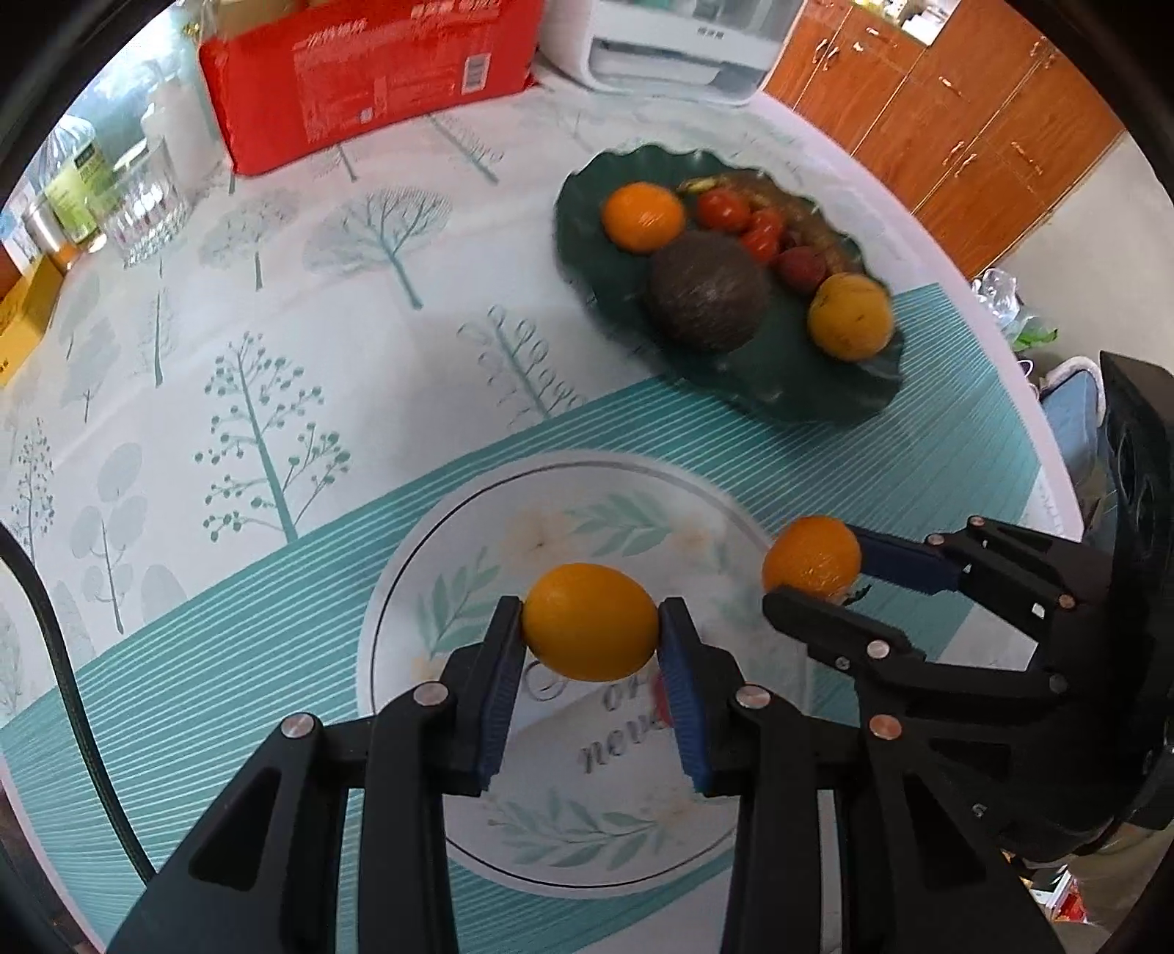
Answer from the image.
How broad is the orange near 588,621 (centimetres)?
I'd say 3.5 centimetres.
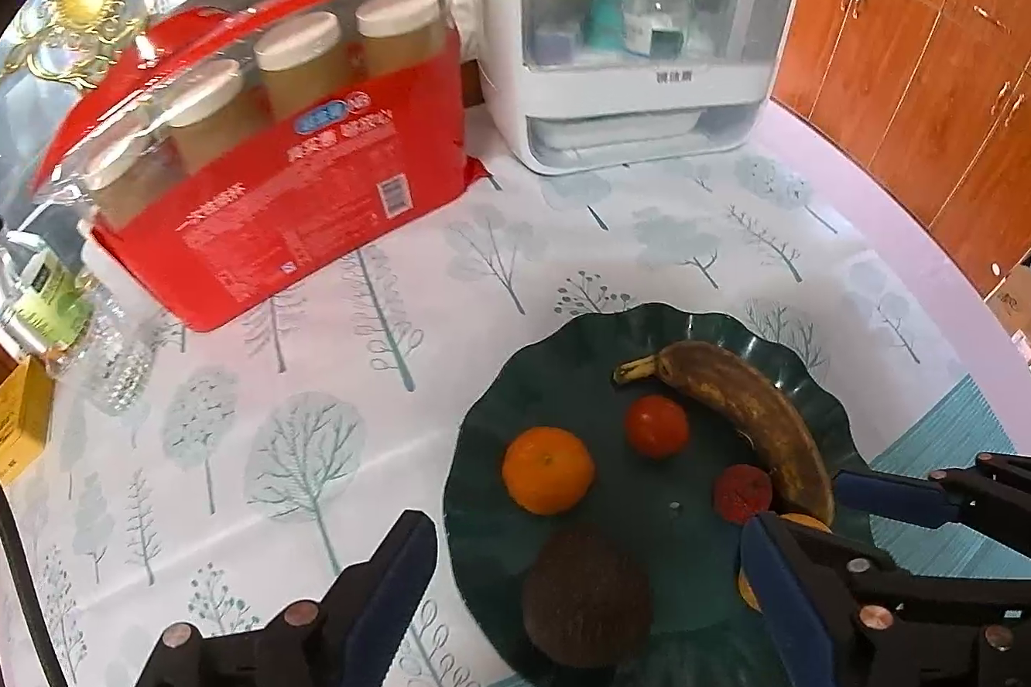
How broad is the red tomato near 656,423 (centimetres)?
I'd say 3.5 centimetres.
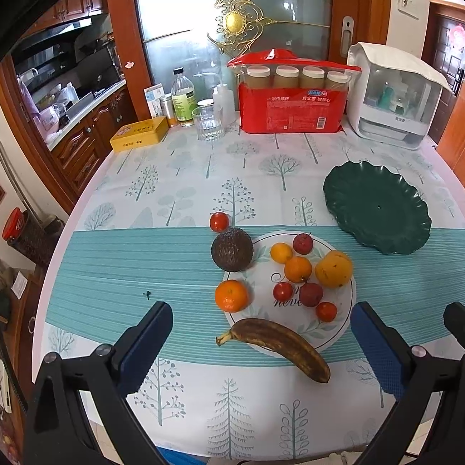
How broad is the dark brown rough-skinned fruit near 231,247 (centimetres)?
I'd say 6.2 centimetres.
